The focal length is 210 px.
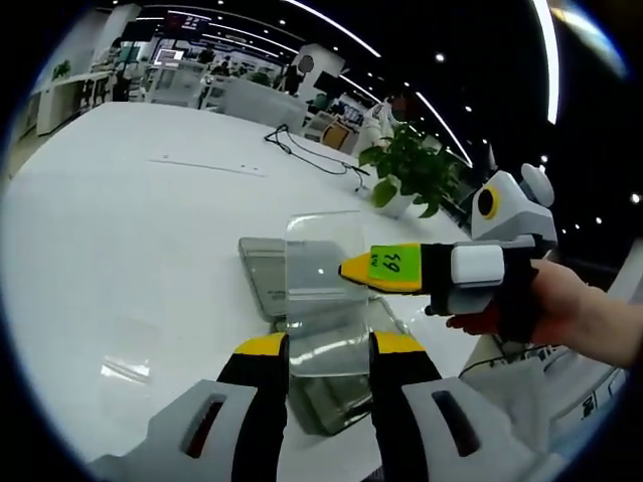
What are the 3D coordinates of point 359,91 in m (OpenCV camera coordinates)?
(0.932, -3.767, 4.305)

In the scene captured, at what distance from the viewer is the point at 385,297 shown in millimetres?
352

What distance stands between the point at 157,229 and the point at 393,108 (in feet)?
5.56

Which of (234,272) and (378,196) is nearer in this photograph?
(234,272)

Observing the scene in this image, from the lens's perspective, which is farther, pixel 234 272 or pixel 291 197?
pixel 291 197

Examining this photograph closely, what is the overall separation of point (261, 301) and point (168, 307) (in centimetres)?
10.1

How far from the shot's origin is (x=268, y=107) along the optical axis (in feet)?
3.08

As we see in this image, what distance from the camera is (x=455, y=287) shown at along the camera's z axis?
0.10 m

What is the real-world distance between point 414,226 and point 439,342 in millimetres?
530

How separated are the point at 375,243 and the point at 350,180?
0.40 meters

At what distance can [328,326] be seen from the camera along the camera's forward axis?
115 millimetres

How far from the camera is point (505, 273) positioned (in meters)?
0.09

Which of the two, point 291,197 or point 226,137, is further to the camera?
point 226,137

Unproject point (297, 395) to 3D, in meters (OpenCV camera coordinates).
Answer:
(-0.024, 0.149, 0.163)

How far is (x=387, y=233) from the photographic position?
0.58m

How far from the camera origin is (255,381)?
6.4cm

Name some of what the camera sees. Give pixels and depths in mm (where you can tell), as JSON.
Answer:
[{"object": "black cable", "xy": [288, 152]}, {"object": "white power strip", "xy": [206, 166], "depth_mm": 394}, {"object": "leafy potted plant", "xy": [407, 171], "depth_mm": 582}]

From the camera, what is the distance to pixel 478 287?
9.1 cm
